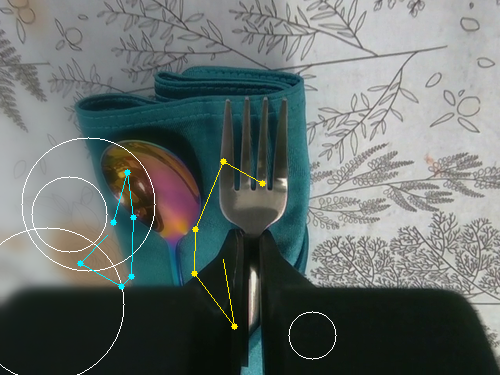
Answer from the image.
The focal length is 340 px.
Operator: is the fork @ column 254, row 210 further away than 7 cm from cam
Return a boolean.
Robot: True
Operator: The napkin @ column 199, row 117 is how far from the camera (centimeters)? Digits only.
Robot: 13.0
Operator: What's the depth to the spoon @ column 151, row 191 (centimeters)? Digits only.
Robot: 13.6
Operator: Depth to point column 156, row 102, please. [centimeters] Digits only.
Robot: 13.9
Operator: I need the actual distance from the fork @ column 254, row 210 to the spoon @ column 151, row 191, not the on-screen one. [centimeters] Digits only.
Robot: 4.2
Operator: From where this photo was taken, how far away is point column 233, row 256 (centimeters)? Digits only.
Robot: 10.6
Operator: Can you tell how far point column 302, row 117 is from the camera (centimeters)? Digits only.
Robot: 13.2
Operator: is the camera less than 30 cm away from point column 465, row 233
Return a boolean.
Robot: True
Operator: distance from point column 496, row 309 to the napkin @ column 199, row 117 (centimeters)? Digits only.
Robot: 17.1
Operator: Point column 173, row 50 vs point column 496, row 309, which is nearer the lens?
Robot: point column 173, row 50
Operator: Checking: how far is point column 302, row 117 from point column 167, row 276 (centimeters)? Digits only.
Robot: 10.1
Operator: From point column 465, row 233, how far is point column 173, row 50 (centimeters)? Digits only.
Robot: 14.9
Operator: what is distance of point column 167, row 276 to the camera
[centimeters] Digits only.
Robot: 16.7
